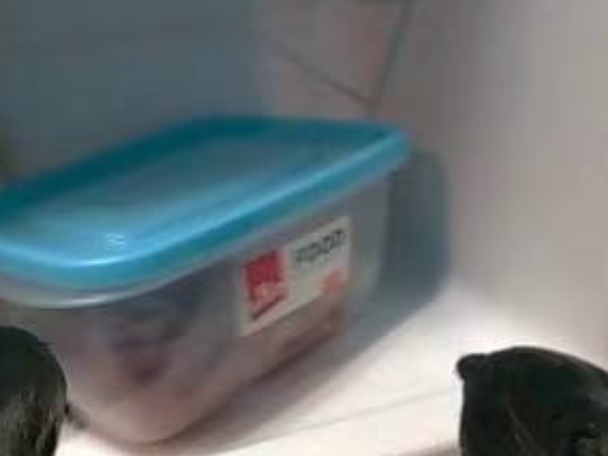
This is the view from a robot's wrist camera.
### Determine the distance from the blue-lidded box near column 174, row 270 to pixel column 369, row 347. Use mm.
99

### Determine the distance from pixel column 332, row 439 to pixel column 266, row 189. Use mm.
95

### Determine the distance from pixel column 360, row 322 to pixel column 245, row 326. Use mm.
67

